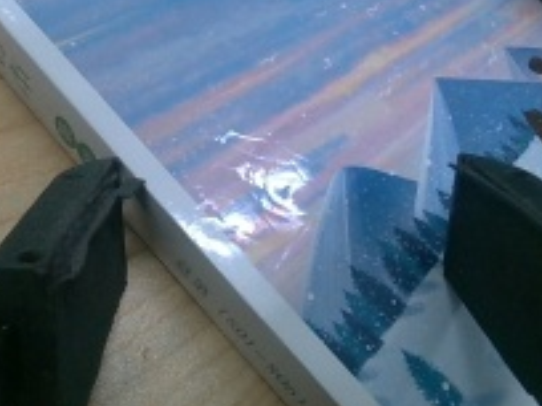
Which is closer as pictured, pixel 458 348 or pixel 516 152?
pixel 458 348

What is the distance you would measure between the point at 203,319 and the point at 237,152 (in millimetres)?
33

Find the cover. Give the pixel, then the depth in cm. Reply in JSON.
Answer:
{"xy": [301, 75], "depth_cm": 11.4}

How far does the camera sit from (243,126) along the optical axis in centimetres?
10.0

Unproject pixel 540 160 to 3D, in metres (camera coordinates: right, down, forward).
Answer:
(0.055, -0.009, 0.122)

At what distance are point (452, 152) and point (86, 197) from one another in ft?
0.24

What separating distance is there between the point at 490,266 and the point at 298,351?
0.03 meters

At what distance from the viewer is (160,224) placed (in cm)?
9.6

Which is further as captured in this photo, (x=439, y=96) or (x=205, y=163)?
(x=439, y=96)

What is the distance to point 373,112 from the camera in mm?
113

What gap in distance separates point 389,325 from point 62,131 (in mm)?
71

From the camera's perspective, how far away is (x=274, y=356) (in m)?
0.10

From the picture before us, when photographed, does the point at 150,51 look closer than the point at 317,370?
No

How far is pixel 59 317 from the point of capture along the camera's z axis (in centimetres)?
6.3

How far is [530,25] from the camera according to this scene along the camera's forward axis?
0.16 m

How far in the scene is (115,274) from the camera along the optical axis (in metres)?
0.09

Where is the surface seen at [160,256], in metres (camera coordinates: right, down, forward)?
(-0.021, 0.010, 0.109)

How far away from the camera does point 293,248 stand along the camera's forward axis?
92 millimetres
